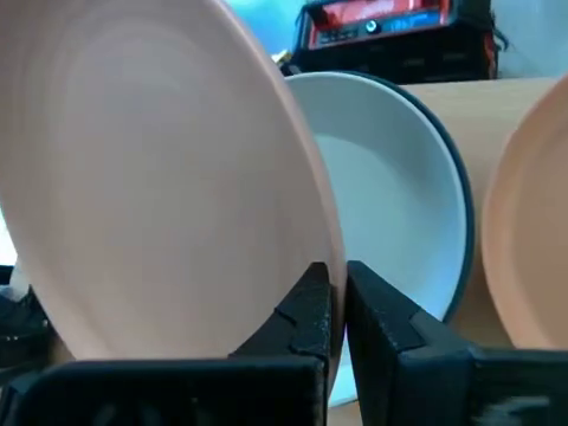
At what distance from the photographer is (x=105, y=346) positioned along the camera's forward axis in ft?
0.61

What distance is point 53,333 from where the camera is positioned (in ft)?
2.16

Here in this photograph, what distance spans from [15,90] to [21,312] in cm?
61.9

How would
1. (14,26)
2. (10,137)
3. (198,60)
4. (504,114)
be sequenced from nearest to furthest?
(198,60) → (14,26) → (10,137) → (504,114)

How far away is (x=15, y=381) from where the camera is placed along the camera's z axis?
631 millimetres

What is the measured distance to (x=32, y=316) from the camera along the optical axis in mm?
651

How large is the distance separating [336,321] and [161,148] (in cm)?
9.1

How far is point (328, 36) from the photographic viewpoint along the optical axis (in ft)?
3.35

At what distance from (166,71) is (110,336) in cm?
12.8

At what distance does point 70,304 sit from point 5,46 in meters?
0.12

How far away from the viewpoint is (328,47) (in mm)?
997

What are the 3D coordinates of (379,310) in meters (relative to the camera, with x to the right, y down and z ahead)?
(0.019, 0.019, 0.074)

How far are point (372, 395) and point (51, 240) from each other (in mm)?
170

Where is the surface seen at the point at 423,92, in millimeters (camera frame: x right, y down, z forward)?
(149, -128, 403)

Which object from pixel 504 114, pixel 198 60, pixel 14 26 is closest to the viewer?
pixel 198 60

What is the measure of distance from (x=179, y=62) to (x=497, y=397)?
12.3 centimetres

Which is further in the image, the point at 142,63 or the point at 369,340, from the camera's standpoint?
the point at 142,63

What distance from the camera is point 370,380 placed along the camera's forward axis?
0.07m

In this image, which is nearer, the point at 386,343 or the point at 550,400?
the point at 550,400

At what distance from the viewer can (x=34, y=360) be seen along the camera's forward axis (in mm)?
636

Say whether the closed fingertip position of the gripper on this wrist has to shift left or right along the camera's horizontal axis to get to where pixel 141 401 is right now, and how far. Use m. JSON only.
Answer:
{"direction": "left", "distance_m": 0.029}

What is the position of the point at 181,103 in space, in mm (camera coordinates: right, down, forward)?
(-34, -37, 130)

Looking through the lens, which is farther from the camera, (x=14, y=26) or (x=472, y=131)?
(x=472, y=131)

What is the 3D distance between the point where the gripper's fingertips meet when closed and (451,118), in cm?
33.0

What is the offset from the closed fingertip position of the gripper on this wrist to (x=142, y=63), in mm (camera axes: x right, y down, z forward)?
(-63, -70, 24)

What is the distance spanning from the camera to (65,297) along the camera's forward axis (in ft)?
0.62

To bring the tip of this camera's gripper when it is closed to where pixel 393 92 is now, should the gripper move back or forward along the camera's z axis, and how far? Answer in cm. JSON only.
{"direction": "forward", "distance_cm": 13.8}
